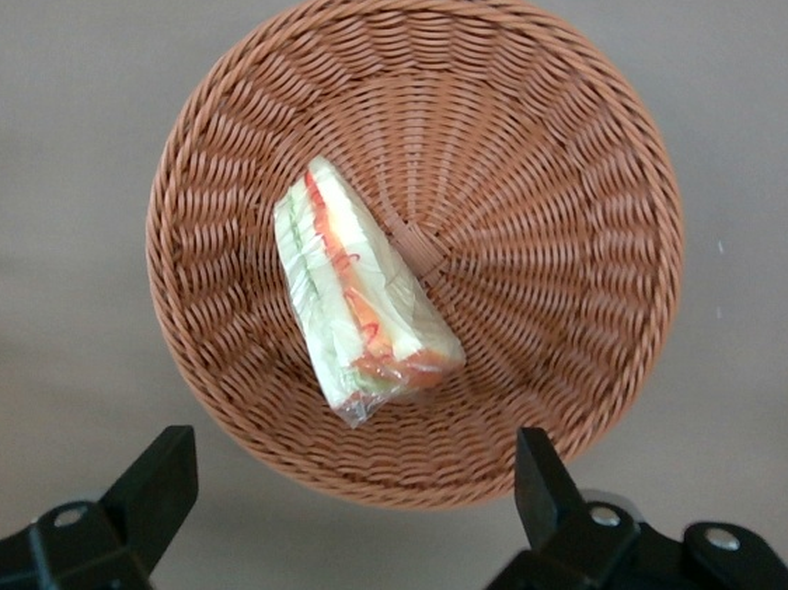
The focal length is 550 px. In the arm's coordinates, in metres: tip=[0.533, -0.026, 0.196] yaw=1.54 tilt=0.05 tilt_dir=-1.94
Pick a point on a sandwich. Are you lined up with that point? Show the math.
Sandwich: pixel (362, 290)
Where the gripper would land: (378, 362)
Error right in the picture ~ -0.009 m
Error up in the picture ~ 0.027 m
Picture right, in the arm's axes = (cos(yaw), sin(yaw)) = (cos(1.54), sin(1.54)) = (0.031, 1.000)
Picture up, in the arm's axes = (-sin(yaw), cos(yaw)) = (-1.000, 0.031)
Move = error right * picture right + error up * picture up = -0.009 * (0.031, 1.000) + 0.027 * (-1.000, 0.031) = (-0.027, -0.008) m
Target = tip + move = (0.533, -0.026) + (-0.027, -0.008) = (0.506, -0.034) m
Length of the move = sqrt((-0.027)**2 + (-0.008)**2) = 0.028 m
Lined up (within 0.02 m)? 0.028 >= 0.02, so no
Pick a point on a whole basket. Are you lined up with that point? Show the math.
Whole basket: pixel (565, 198)
Where the gripper would land: (378, 362)
Error right in the picture ~ 0.103 m
Error up in the picture ~ 0.064 m
Picture right, in the arm's axes = (cos(yaw), sin(yaw)) = (cos(1.54), sin(1.54)) = (0.031, 1.000)
Picture up, in the arm's axes = (-sin(yaw), cos(yaw)) = (-1.000, 0.031)
Move = error right * picture right + error up * picture up = 0.103 * (0.031, 1.000) + 0.064 * (-1.000, 0.031) = (-0.061, 0.105) m
Target = tip + move = (0.533, -0.026) + (-0.061, 0.105) = (0.472, 0.079) m
Length of the move = sqrt((-0.061)**2 + 0.105**2) = 0.121 m
Lined up (within 0.02 m)? 0.121 >= 0.02, so no
